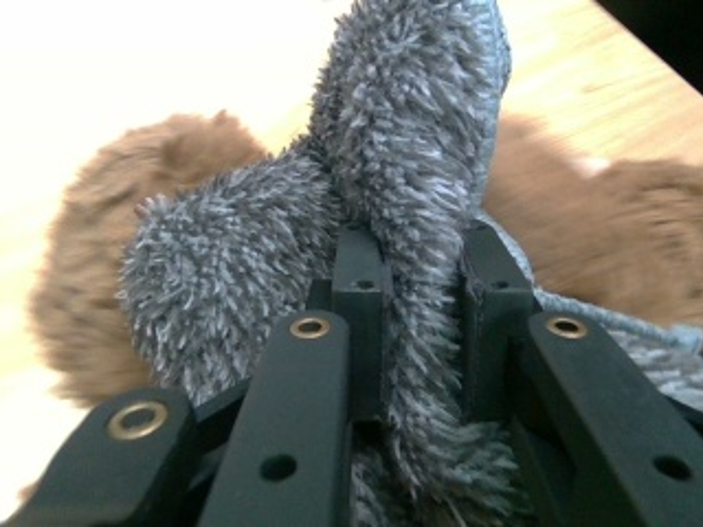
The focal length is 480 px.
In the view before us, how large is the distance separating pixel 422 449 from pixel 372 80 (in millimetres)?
77

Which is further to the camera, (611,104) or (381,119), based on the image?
(611,104)

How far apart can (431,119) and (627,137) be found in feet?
1.065

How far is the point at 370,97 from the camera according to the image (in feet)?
0.341

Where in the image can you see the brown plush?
[686,240]

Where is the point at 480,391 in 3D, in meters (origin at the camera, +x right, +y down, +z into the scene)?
(0.023, 0.023, 0.084)

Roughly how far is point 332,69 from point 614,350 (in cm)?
9.2

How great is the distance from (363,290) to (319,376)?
21mm

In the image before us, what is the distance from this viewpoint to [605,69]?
0.391 metres

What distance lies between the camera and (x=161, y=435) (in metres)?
0.059

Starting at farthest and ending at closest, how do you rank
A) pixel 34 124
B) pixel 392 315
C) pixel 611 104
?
pixel 611 104 > pixel 34 124 > pixel 392 315

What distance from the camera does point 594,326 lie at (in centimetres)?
7.5

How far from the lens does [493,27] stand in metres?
0.102

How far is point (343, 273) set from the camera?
8.8 centimetres

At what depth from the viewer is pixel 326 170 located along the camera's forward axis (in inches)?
4.96

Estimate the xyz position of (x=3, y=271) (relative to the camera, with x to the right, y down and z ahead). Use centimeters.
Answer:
(-15.4, 0.3, 22.1)

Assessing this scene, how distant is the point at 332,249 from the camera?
0.383 feet

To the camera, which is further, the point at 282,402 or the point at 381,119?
the point at 381,119
